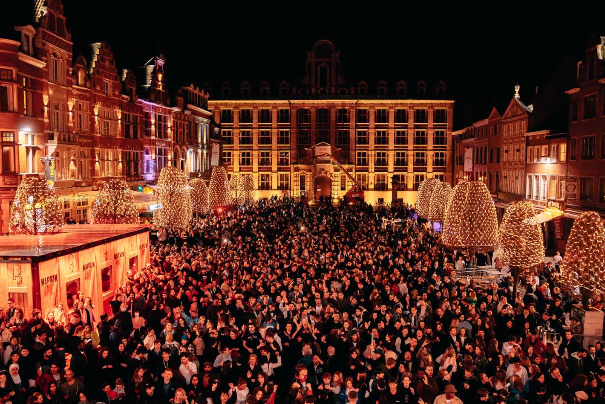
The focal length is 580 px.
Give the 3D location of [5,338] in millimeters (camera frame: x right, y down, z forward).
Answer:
(-6001, 2753, 11530)

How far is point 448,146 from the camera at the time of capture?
211 ft

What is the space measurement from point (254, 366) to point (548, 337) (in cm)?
856

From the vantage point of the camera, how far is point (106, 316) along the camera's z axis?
12287mm

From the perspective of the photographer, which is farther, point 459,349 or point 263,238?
point 263,238

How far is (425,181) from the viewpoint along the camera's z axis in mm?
37417

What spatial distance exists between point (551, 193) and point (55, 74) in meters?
30.6

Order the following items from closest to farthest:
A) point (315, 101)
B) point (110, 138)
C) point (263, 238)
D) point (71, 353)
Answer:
point (71, 353), point (263, 238), point (110, 138), point (315, 101)

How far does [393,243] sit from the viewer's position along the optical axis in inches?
992

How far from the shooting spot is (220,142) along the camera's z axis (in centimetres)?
6317

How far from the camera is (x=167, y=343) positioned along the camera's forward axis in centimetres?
1105

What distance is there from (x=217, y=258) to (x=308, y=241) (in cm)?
419

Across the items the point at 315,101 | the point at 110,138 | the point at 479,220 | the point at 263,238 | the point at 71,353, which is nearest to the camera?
the point at 71,353

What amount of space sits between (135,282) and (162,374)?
7.92m

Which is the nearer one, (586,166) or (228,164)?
(586,166)

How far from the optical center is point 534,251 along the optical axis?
18.1 metres

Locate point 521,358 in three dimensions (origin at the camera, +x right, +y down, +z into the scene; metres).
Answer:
(3.97, 2.83, 10.46)

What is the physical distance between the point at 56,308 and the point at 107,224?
325 inches

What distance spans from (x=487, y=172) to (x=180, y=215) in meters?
34.5

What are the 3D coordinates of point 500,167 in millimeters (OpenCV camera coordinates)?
(16374, -2814, 47713)

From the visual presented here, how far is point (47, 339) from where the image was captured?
432 inches

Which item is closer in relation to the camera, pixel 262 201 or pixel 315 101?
pixel 262 201

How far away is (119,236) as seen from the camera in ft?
61.5
